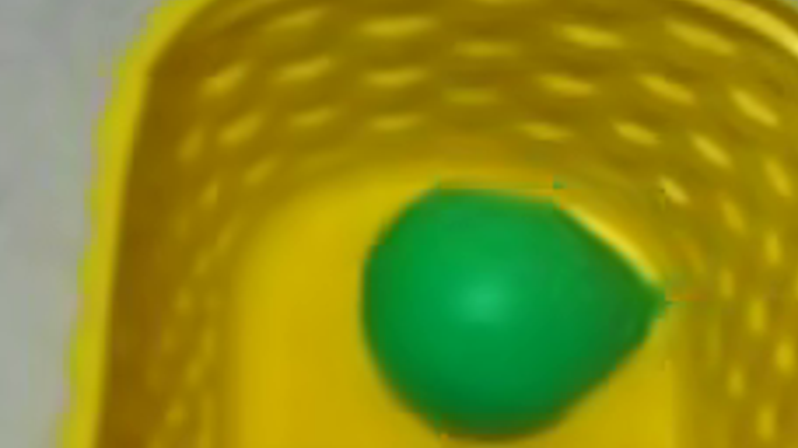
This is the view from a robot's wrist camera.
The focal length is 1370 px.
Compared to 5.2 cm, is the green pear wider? yes
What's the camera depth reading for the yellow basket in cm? 27
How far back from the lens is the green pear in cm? 33
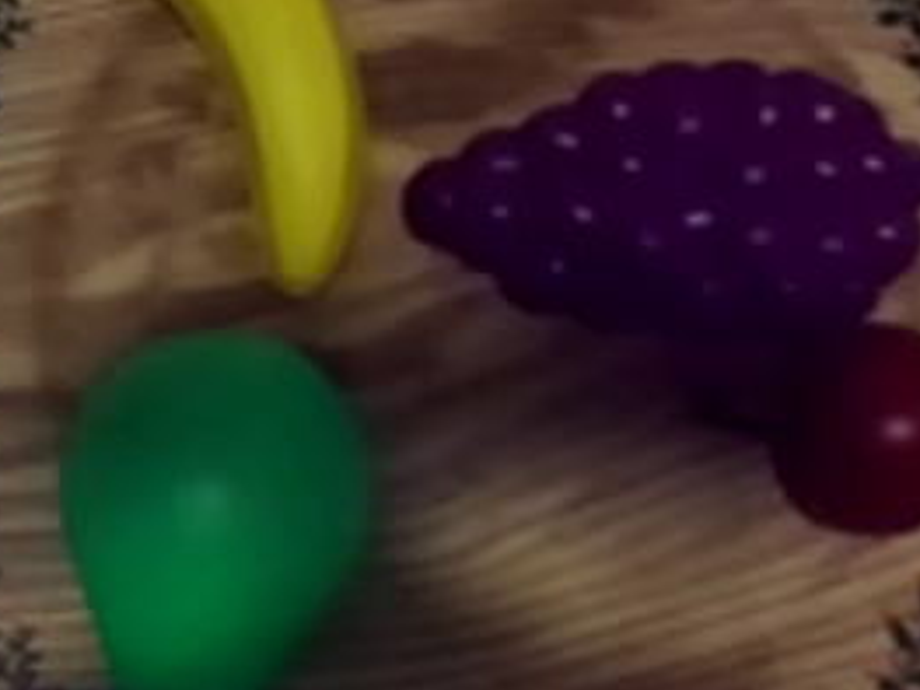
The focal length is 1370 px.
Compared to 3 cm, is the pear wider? yes
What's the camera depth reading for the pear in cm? 24
